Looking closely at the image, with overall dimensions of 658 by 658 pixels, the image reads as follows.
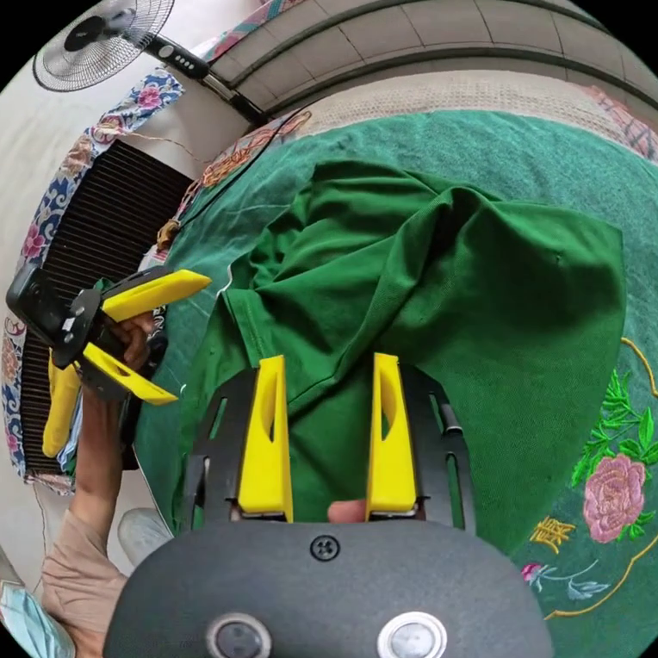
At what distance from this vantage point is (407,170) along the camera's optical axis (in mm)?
263

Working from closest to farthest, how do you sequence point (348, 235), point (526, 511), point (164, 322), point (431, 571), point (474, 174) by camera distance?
1. point (431, 571)
2. point (526, 511)
3. point (474, 174)
4. point (348, 235)
5. point (164, 322)

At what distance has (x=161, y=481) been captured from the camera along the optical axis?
0.428 m

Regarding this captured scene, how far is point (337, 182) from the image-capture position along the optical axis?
1.055 feet

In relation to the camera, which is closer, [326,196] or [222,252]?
[326,196]

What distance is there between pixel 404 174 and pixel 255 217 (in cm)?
31.3

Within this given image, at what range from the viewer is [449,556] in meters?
0.034

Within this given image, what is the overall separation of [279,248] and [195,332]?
0.264 m

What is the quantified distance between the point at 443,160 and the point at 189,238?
747 mm

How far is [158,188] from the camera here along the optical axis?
87.4cm

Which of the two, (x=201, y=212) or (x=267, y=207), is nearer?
(x=267, y=207)

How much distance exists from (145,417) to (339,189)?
75.6 centimetres

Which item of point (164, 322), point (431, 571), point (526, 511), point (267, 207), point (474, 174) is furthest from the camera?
point (164, 322)

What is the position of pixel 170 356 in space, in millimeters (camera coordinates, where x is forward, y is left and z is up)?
(539, 406, -57)

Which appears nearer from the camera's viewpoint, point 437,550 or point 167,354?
point 437,550

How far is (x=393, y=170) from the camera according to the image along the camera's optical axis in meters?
0.272

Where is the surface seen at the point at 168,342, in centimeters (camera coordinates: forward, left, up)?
(56.8, 43.1, -2.3)

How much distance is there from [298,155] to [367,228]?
0.931 ft

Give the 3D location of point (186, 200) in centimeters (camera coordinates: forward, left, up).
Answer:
(86.5, 60.1, 56.6)

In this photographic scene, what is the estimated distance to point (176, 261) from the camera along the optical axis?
724 millimetres

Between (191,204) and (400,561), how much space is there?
3.362 ft

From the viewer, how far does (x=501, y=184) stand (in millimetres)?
194

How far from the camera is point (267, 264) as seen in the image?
0.373 m
